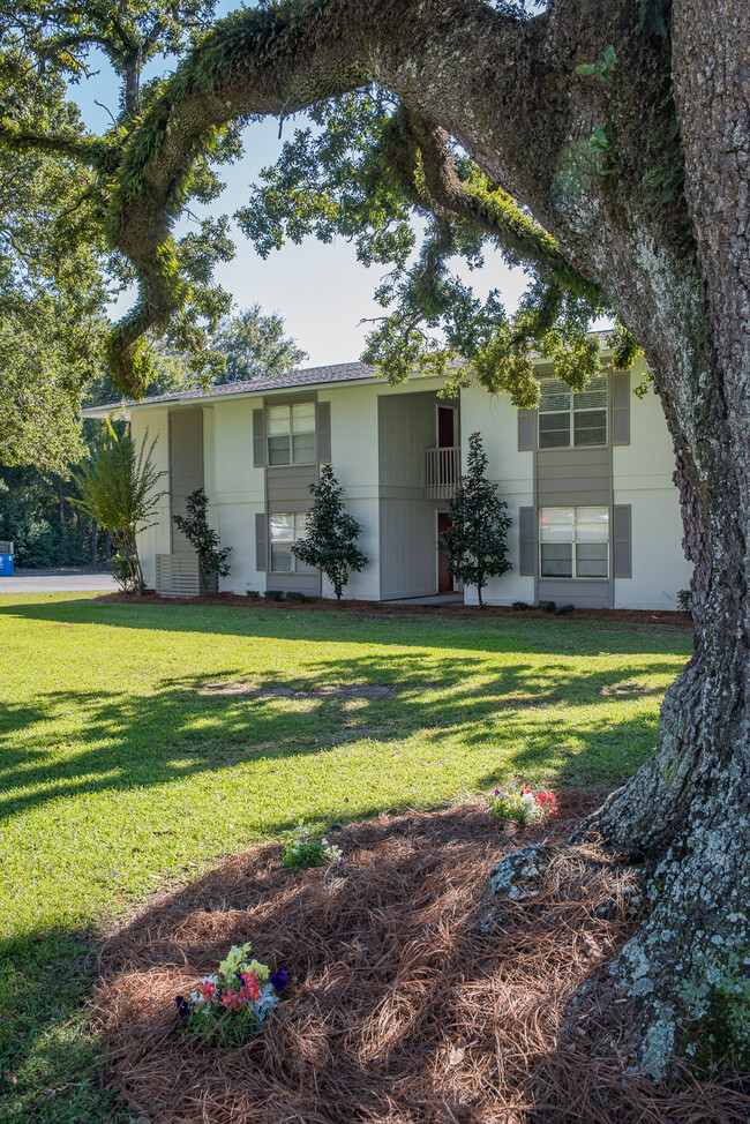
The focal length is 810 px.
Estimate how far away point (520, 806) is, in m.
4.090
